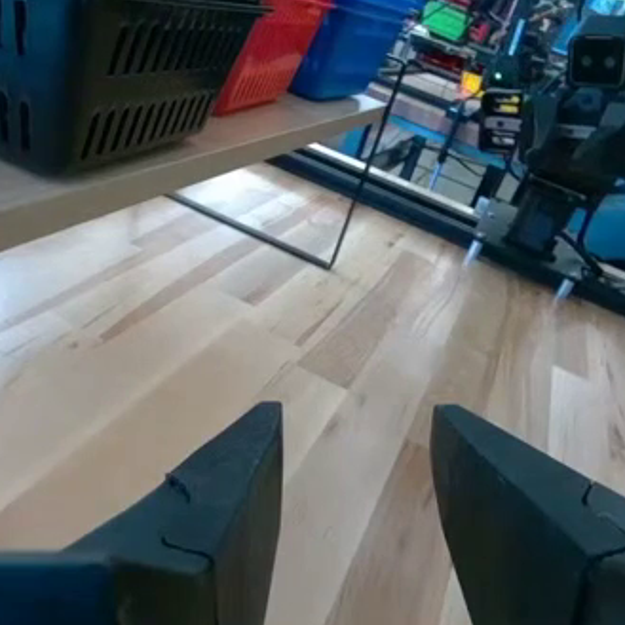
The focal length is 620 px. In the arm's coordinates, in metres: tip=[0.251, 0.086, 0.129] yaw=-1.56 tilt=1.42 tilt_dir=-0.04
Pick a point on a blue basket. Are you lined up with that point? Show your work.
Blue basket: at (356, 37)
Where the gripper would land if lowered straight down: below the image
Error right in the image ≈ 0.005 m
Error up in the image ≈ 0.331 m
Image right, in the arm's axes = (cos(yaw), sin(yaw)) = (cos(-1.56), sin(-1.56)) = (0.011, -1.000)
Image up, in the arm's axes = (-sin(yaw), cos(yaw)) = (1.000, 0.011)
Move = error right * image right + error up * image up = 0.005 * (0.011, -1.000) + 0.331 * (1.000, 0.011) = (0.331, -0.001) m
New position = tip + move = (0.251, 0.086) + (0.331, -0.001) = (0.582, 0.085) m
Length of the move = sqrt(0.331^2 + (-0.001)^2) = 0.331 m
Lined up (within 0.02 m)? 0.331 >= 0.02, so no
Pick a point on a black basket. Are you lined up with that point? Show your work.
Black basket: at (86, 61)
Where the gripper would land if lowered straight down: below the image
Error right in the image ≈ -0.078 m
Error up in the image ≈ 0.076 m
Image right, in the arm's axes = (cos(yaw), sin(yaw)) = (cos(-1.56), sin(-1.56)) = (0.011, -1.000)
Image up, in the arm's axes = (-sin(yaw), cos(yaw)) = (1.000, 0.011)
Move = error right * image right + error up * image up = -0.078 * (0.011, -1.000) + 0.076 * (1.000, 0.011) = (0.075, 0.079) m
New position = tip + move = (0.251, 0.086) + (0.075, 0.079) = (0.326, 0.165) m
Length of the move = sqrt(0.075^2 + 0.079^2) = 0.109 m
Lined up (within 0.02 m)? 0.109 >= 0.02, so no
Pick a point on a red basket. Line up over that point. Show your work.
Red basket: at (284, 33)
Where the gripper would land if lowered straight down: below the image
Error right in the image ≈ -0.036 m
Error up in the image ≈ 0.237 m
Image right, in the arm's axes = (cos(yaw), sin(yaw)) = (cos(-1.56), sin(-1.56)) = (0.011, -1.000)
Image up, in the arm's axes = (-sin(yaw), cos(yaw)) = (1.000, 0.011)
Move = error right * image right + error up * image up = -0.036 * (0.011, -1.000) + 0.237 * (1.000, 0.011) = (0.237, 0.039) m
New position = tip + move = (0.251, 0.086) + (0.237, 0.039) = (0.488, 0.125) m
Length of the move = sqrt(0.237^2 + 0.039^2) = 0.240 m
Lined up before the move (within 0.02 m)? 0.240 >= 0.02, so no
